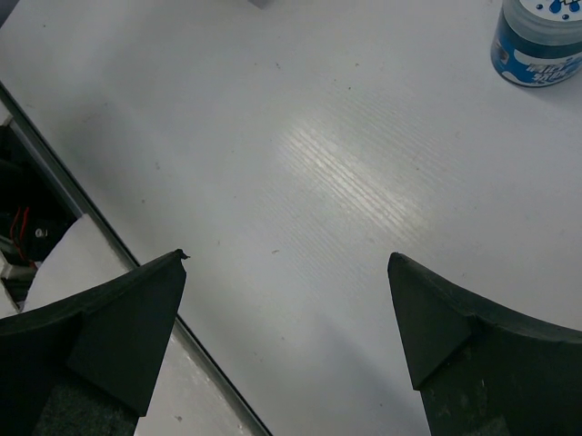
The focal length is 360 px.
Along the camera's viewing axis, the point at (18, 94) is 0.47 m out.
Looking at the point at (471, 260) and the point at (159, 26), what sits nearer the lens is the point at (471, 260).
Straight-line distance, the point at (471, 260) to the point at (209, 122): 0.27 m.
